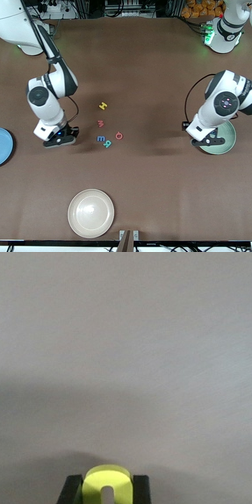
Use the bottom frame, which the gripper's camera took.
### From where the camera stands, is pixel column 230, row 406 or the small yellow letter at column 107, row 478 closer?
small yellow letter at column 107, row 478

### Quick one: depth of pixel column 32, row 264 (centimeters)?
20.5

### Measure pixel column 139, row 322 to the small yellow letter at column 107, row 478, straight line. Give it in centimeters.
9.5

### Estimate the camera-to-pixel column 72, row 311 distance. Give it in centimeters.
20.4

